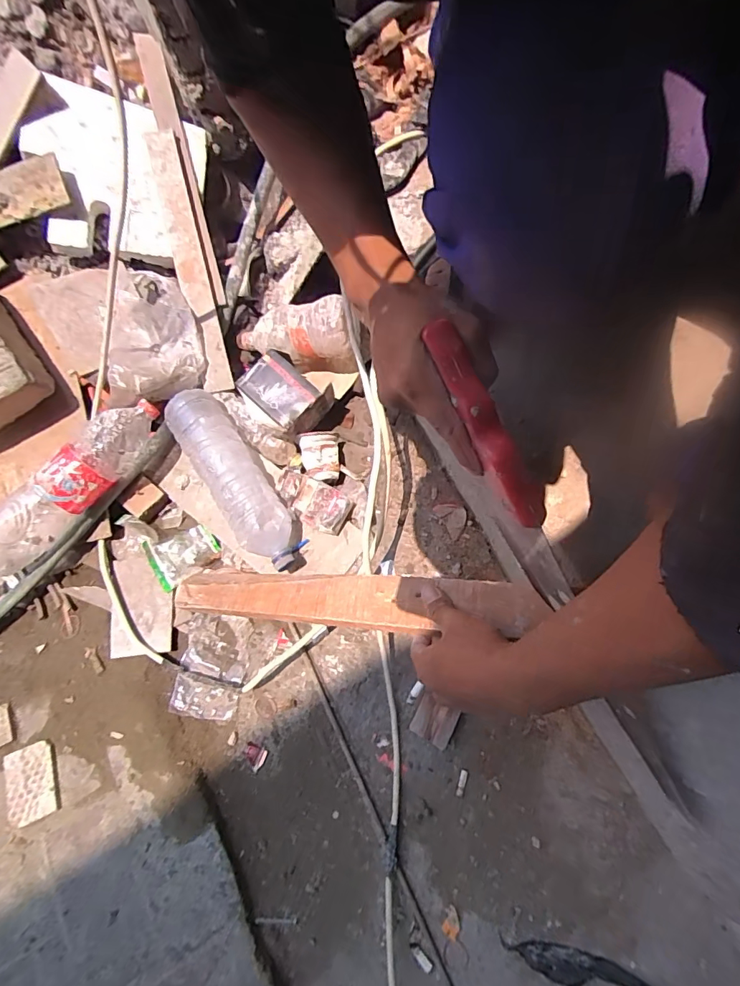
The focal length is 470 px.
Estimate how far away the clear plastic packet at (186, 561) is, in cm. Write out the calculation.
Edge pixels: (154, 572), (216, 538)
Actual span ≈ 11.5 cm
Apparent span = √((216 − 154)² + (572 − 538)²) = 71 px
Distance from the camera = focal length × actual span ÷ apparent span = 470 × 11.5 ÷ 71 = 76.1 cm
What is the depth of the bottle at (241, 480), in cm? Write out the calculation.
Edge pixels: (182, 391), (289, 566)
Actual span ≈ 31.6 cm
Apparent span = √((289 − 182)² + (566 − 391)²) = 205 px
Distance from the camera = focal length × actual span ÷ apparent span = 470 × 31.6 ÷ 205 = 72.4 cm
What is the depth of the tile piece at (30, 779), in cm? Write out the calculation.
Edge pixels: (27, 745), (34, 823)
Actual span ≈ 10.6 cm
Apparent span = √((34 − 27)² + (823 − 745)²) = 78 px
Distance from the camera = focal length × actual span ÷ apparent span = 470 × 10.6 ÷ 78 = 63.9 cm
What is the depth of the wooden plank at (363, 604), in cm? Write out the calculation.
Edge pixels: (176, 592), (547, 613)
Actual span ≈ 39.5 cm
Apparent span = √((547 − 176)² + (613 − 592)²) = 372 px
Distance from the camera = focal length × actual span ÷ apparent span = 470 × 39.5 ÷ 372 = 49.9 cm
